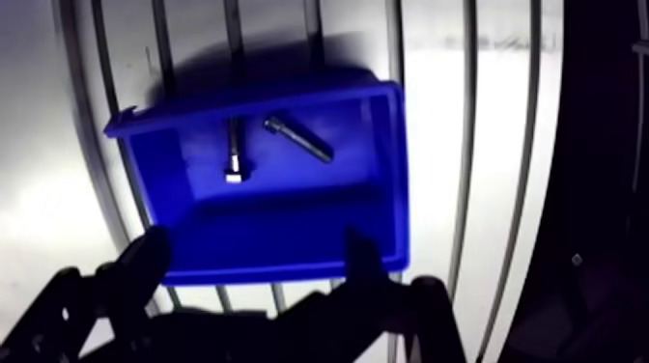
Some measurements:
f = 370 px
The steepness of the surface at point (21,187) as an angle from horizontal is 0 degrees.
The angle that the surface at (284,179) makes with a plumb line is 88 degrees.
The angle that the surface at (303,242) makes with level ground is 84 degrees.
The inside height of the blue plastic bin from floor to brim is 68 mm.
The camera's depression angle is 66 degrees.
